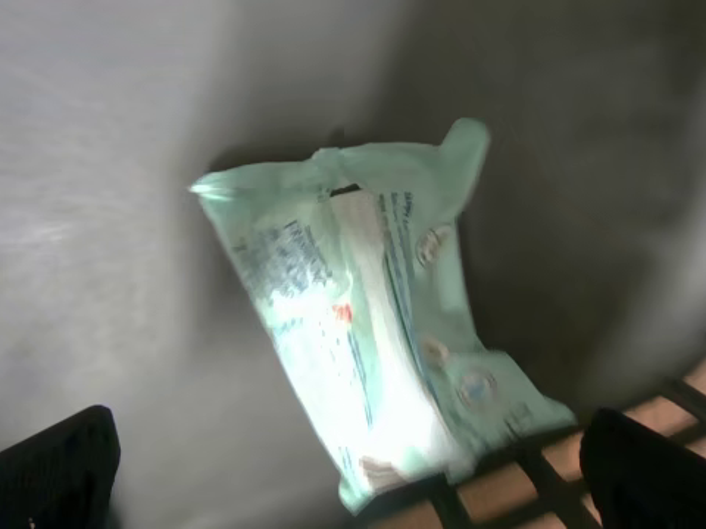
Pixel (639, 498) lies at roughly 78 mm from the camera.
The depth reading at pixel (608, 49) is 159 mm.
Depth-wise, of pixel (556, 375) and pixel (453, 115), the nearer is pixel (453, 115).
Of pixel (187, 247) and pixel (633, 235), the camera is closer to pixel (187, 247).
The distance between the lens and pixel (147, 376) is 151 mm.
